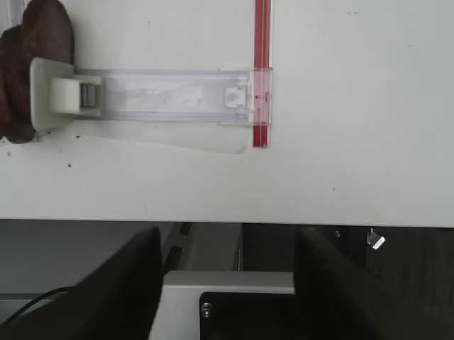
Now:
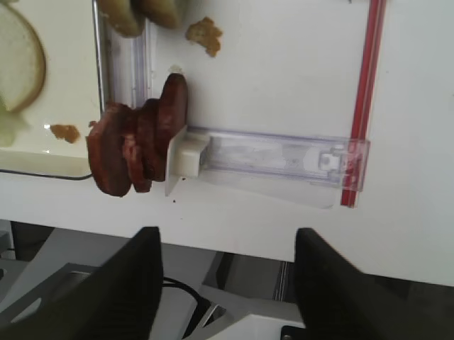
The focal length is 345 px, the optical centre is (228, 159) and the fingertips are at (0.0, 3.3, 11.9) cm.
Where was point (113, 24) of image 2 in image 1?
out of view
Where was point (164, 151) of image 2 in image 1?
[26, 72]
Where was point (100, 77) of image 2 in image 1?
out of view
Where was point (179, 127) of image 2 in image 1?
[57, 58]
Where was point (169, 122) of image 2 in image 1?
[32, 39]
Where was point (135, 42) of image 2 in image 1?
out of view
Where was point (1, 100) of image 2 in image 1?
out of view
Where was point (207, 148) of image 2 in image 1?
[98, 89]
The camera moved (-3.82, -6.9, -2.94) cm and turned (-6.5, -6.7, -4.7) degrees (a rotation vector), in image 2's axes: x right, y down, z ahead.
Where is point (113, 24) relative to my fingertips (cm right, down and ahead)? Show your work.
In image 1: out of view, so can't triangulate
Depth by eye ≈ 18.7 cm
Right of the camera = (x − centre x) × depth ÷ focal length = (113 − 228) × 18.7 ÷ 345 = -6.2 cm
Down from the camera = (y − centre y) × depth ÷ focal length = (24 − 159) × 18.7 ÷ 345 = -7.3 cm
From the fingertips = (right, down, depth) − fingertips = (-6.2, -7.3, 18.7) − (0.0, 3.3, 11.9) = (-6.2, -10.6, 6.8) cm
Between the fingers? no
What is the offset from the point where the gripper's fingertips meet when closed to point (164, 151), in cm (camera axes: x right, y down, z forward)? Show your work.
In image 1: (26, 72)
Lens distortion: small
With the camera's turn undone = (26, 72) rotated by (6.5, 6.7, 4.7) degrees = (80, 21)
Shift in y = 21 − 151 = -130 px
Pixels from centre = 21 − 159 = -138 px
Depth = (focal length × move down − pixels from centre × move ahead) ÷ shift = (345 × (-6.9) − (-138) × (-2.94)) ÷ (-130) = (-2380.5 − 405.72) ÷ (-130) = -2786.22 ÷ (-130) = 21.4 cm
Right of the camera = (x − centre x) × depth ÷ focal length = (164 − 228) × 21.4 ÷ 345 = -4.0 cm
Down from the camera = (y − centre y) × depth ÷ focal length = (151 − 159) × 21.4 ÷ 345 = -0.5 cm
From the fingertips = (right, down, depth) − fingertips = (-4.0, -0.5, 21.4) − (0.0, 3.3, 11.9) = (-4.0, -3.8, 9.5) cm
Between the fingers? no
